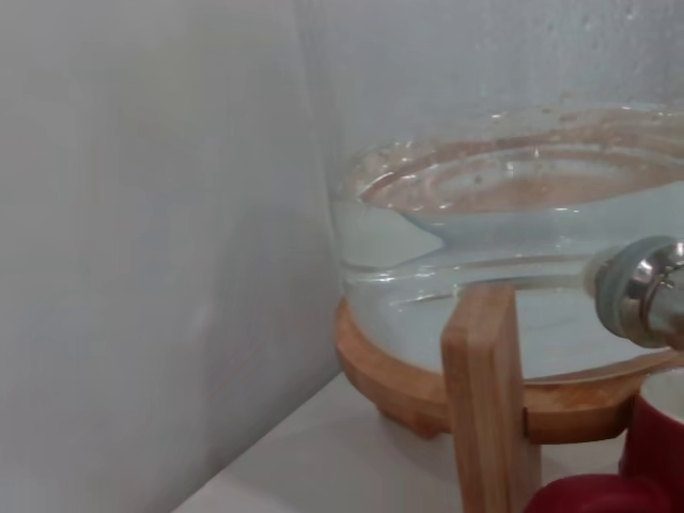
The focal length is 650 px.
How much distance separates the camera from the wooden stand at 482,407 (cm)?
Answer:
16.9 cm
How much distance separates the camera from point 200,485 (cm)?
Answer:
34.8 cm
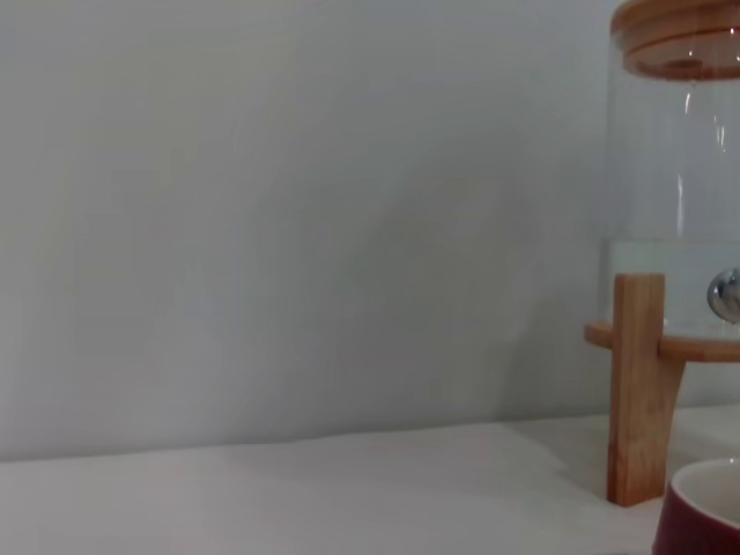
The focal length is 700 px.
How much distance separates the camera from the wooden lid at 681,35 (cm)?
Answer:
43.6 cm
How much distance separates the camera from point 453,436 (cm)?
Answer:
56.0 cm
